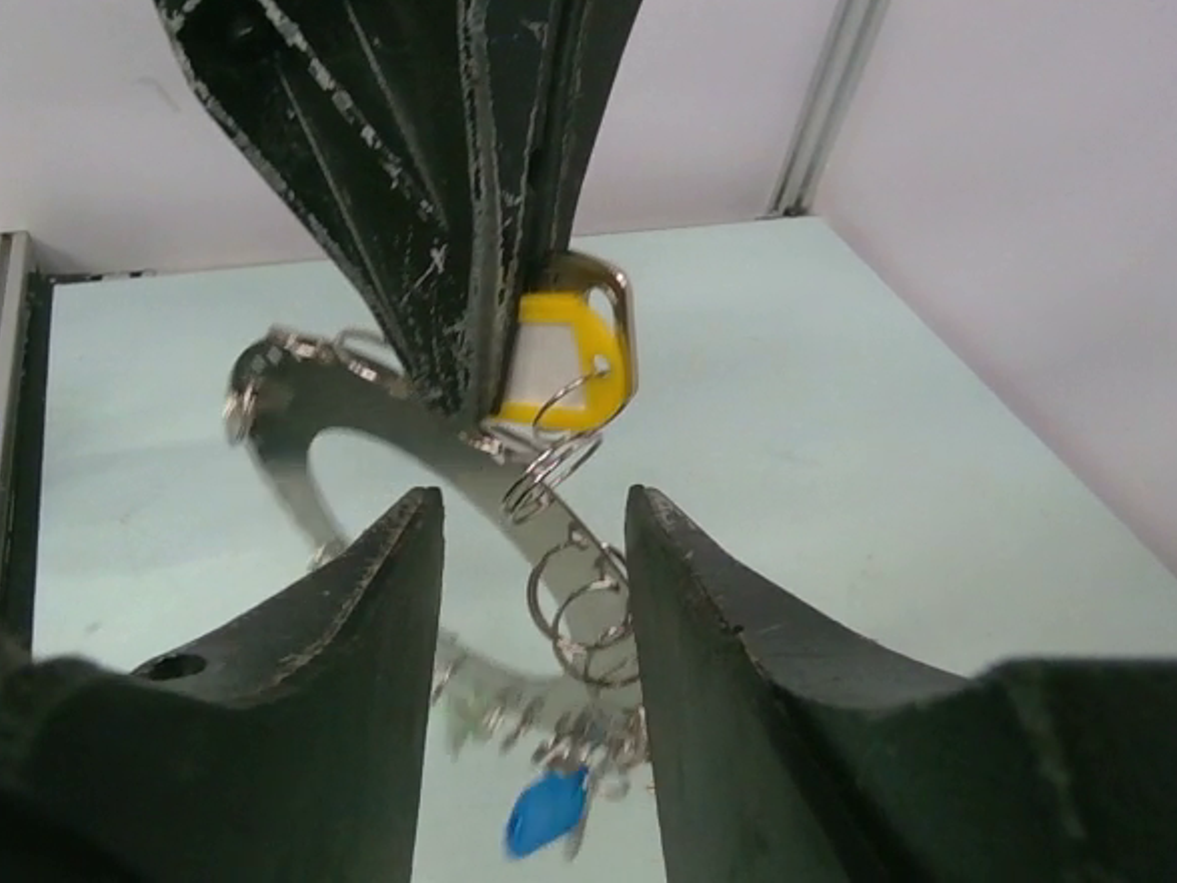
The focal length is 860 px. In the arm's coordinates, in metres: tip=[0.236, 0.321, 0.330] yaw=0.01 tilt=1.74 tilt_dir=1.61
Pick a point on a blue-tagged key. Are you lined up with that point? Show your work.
Blue-tagged key: pixel (547, 813)
Spot straight below the gripper: (534, 504)
Offset right in the image: about 0.045 m
Offset up in the image: about 0.083 m, after correcting for the viewing angle (in raw pixels, the point is below the landing spot)
Image right, in the arm's axes = (cos(yaw), sin(yaw)) = (cos(0.01), sin(0.01)) = (1.000, 0.010)
Image up, in the arm's axes = (-sin(yaw), cos(yaw)) = (-0.010, 1.000)
Move = offset right * image right + offset up * image up = 0.045 * (1.000, 0.010) + 0.083 * (-0.010, 1.000) = (0.044, 0.083) m
New position = tip + move = (0.236, 0.321) + (0.044, 0.083) = (0.280, 0.404) m
Length of the move = sqrt(0.044^2 + 0.083^2) = 0.094 m
Lined up (within 0.02 m)? 0.094 >= 0.02, so no
